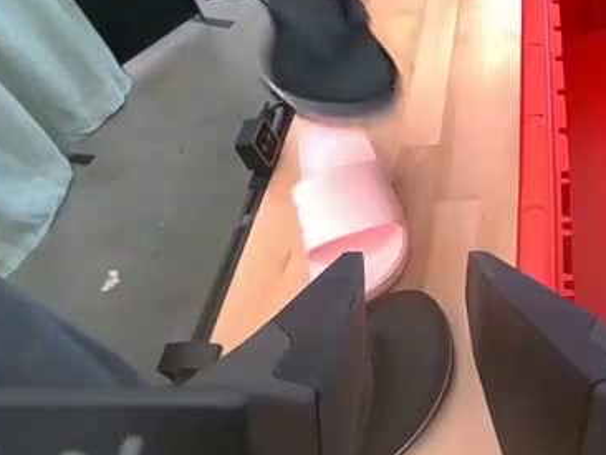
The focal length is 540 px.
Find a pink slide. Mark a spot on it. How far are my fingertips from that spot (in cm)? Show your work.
Where the fingertips would meet: at (424, 270), depth ~ 10.9 cm
Pink slide: at (350, 207), depth ~ 48.6 cm
Forward = object depth - fingertip depth = 48.6 - 10.9 = 37.7 cm
Right of the fingertips ~ -3.0 cm
Down from the fingertips ~ 0.8 cm
Distance = sqrt(forward**2 + right**2 + down**2) = sqrt(37.7**2 + (-3.0)**2 + 0.8**2) = 37.8 cm
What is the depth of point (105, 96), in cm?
236.1
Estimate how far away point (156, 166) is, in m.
2.06
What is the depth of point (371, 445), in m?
0.39
